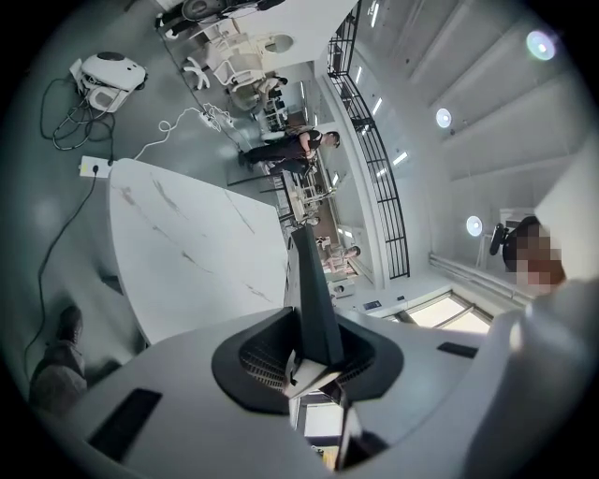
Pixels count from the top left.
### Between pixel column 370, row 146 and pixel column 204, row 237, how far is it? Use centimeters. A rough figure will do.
About 532 cm

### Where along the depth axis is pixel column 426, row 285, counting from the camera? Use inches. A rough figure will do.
About 128 in

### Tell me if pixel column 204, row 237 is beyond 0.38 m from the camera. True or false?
False

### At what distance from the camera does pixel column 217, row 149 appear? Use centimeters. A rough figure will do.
About 144 cm

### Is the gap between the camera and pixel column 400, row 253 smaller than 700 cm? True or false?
True

